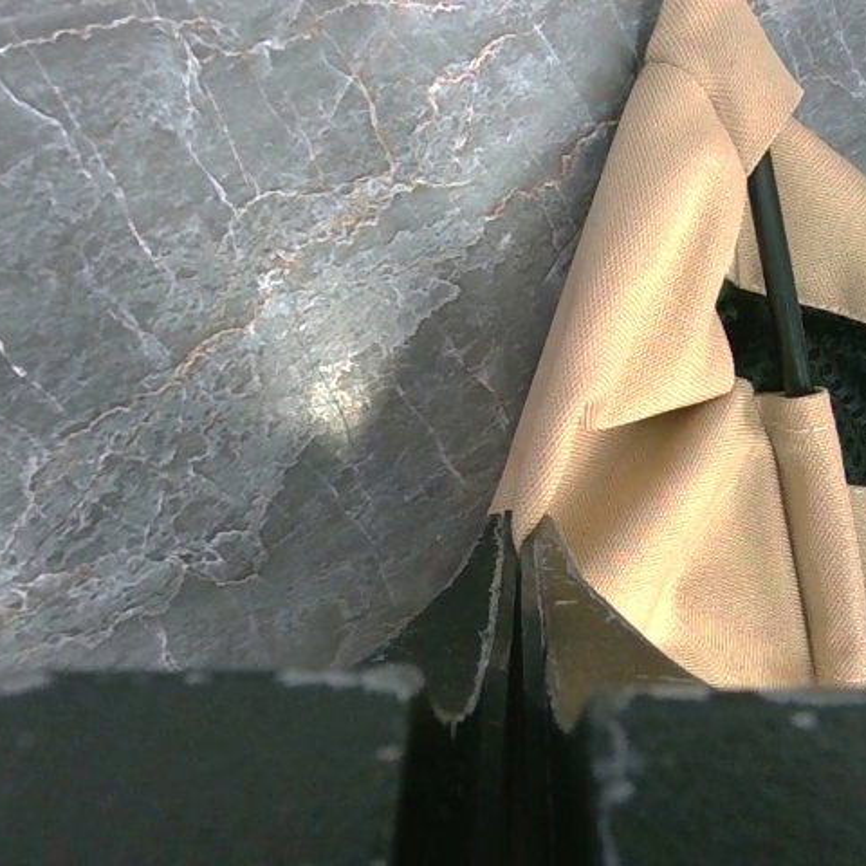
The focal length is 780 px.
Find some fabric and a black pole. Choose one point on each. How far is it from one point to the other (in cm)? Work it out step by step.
Fabric: pixel (764, 563), depth ≈ 17.1 cm
Black pole: pixel (758, 184), depth ≈ 16.9 cm
Difference across the image ≈ 8.3 cm
Depth difference = 17.1 - 16.9 = 0.2 cm
Straight-line distance = √(difference across the image² + depth difference²) = √(8.3² + 0.2²) = 8.3 cm
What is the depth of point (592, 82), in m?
0.161
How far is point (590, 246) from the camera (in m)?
0.152
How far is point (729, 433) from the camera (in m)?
0.166
